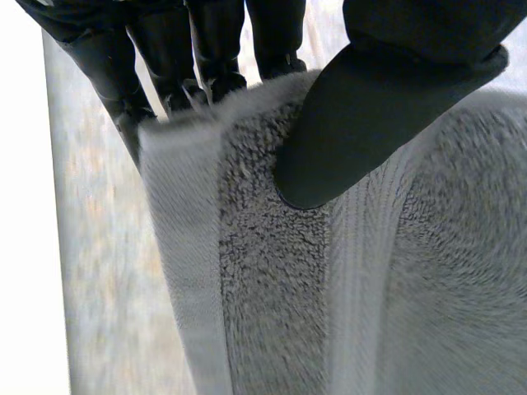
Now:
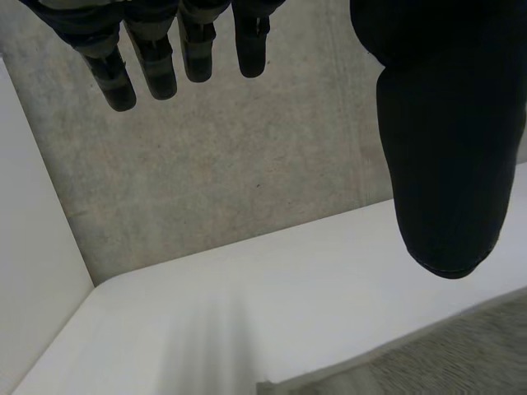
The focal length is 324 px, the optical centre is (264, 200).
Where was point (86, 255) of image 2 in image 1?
out of view
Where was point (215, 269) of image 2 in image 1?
out of view
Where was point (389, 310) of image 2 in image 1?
out of view
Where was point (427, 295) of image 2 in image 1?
out of view
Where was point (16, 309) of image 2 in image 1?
out of view
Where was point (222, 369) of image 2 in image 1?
out of view
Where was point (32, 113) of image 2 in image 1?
[73, 327]
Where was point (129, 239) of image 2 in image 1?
out of view
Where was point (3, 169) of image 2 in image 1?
out of view
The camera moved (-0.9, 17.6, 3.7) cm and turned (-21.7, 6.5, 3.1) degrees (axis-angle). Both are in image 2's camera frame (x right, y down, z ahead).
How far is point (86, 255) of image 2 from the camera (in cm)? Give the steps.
Match in image 1: out of view, so can't triangulate
Estimated depth ≈ 61.5 cm
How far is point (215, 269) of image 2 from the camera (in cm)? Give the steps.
Match in image 1: out of view, so can't triangulate
Estimated depth ≈ 55.4 cm
